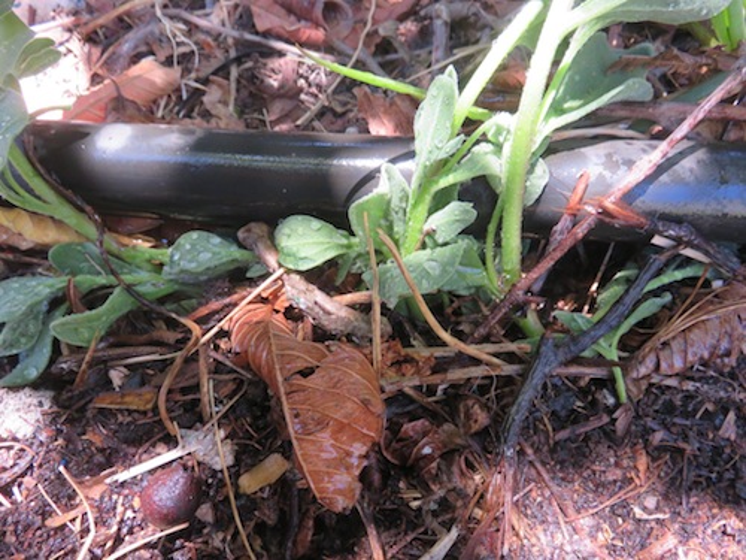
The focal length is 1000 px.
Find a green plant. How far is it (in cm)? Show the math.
Pixel: (630, 320)
Opposite edges: (584, 354), (701, 265)
Size in the image = sqrt((701 - 584)^2 + (354 - 265)^2) = 147 px
Real size ≈ 3.4 cm
Depth = focal length * real size / size in the image = 1000 * 3.4 / 147 = 23.1 cm
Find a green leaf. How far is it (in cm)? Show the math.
Pixel: (105, 314)
Opposite edges: (57, 336), (175, 284)
Size in the image = sqrt((175 - 57)^2 + (336 - 284)^2) = 129 px
Real size ≈ 2.9 cm
Depth = focal length * real size / size in the image = 1000 * 2.9 / 129 = 22.5 cm
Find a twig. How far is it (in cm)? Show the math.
Pixel: (573, 350)
Opposite edges: (503, 450), (673, 250)
Size in the image = sqrt((673 - 503)^2 + (450 - 250)^2) = 262 px
Real size ≈ 5.9 cm
Depth = focal length * real size / size in the image = 1000 * 5.9 / 262 = 22.5 cm
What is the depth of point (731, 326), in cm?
22.8
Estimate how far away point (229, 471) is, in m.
0.22
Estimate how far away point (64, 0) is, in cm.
29.1
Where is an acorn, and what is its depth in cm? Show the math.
Pixel: (170, 496)
Opposite edges: (148, 521), (193, 472)
Size in the image = sqrt((193 - 148)^2 + (521 - 472)^2) = 67 px
Real size ≈ 1.4 cm
Depth = focal length * real size / size in the image = 1000 * 1.4 / 67 = 20.9 cm
